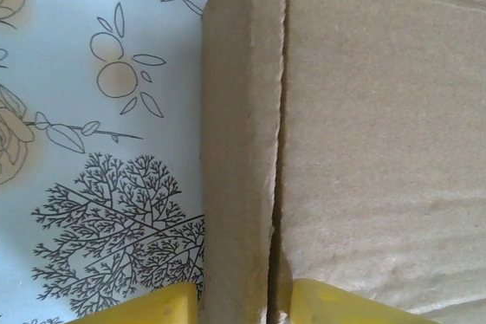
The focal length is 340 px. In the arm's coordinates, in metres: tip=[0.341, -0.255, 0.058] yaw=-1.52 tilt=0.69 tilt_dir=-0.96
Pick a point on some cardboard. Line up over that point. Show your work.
Cardboard: pixel (357, 127)
Going straight down, the gripper lands at: (246, 297)
Offset right in the image ≈ 0.033 m
Offset up in the image ≈ 0.046 m
Image right, in the arm's axes = (cos(yaw), sin(yaw)) = (cos(-1.52), sin(-1.52)) = (0.051, -0.999)
Image up, in the arm's axes = (-sin(yaw), cos(yaw)) = (0.999, 0.051)
Move = offset right · image right + offset up · image up = 0.033 · (0.051, -0.999) + 0.046 · (0.999, 0.051) = (0.048, -0.031) m
Goal = tip + move = (0.341, -0.255) + (0.048, -0.031) = (0.389, -0.286) m
Length of the move = √(0.048² + (-0.031)²) = 0.057 m
Lined up before moving (within 0.02 m)? 0.057 ≥ 0.02, so no
